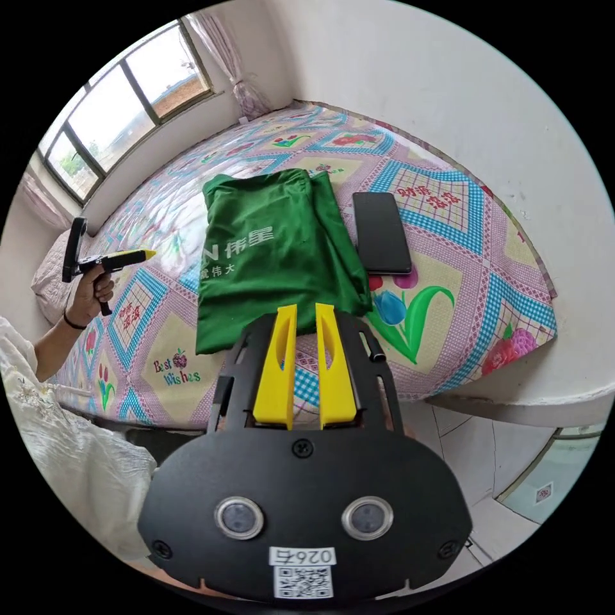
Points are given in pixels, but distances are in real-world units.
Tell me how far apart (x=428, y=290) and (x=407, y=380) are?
138 millimetres

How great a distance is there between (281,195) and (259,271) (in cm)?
19.0

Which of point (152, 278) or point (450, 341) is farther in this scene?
point (152, 278)

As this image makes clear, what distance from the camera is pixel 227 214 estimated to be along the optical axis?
1.084 feet

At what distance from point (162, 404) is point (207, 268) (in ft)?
0.909

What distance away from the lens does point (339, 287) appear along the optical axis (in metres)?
0.253

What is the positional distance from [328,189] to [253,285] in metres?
0.252

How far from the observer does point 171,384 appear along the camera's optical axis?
0.257 m

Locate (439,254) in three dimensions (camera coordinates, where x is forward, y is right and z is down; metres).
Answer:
(0.254, 0.223, -0.099)

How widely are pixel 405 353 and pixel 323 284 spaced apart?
151 mm

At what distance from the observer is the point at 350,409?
6.2 cm

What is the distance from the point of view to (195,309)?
0.985 ft

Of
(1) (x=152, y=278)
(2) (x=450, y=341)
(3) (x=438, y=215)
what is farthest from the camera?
(1) (x=152, y=278)

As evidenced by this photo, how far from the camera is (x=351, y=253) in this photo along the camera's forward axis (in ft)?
0.863

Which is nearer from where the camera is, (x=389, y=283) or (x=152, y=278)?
(x=389, y=283)

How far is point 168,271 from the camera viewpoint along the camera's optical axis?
0.360 m

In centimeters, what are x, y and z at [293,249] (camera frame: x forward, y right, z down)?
(27.7, -2.7, -9.9)

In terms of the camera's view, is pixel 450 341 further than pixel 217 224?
No

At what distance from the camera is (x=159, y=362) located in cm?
27.5

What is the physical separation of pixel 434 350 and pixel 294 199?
0.356m

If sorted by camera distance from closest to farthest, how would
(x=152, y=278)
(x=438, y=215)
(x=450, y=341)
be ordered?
(x=450, y=341) < (x=438, y=215) < (x=152, y=278)

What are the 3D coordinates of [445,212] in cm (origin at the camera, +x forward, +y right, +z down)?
(27.8, 28.5, -20.8)

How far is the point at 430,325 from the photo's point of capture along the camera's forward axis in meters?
0.224
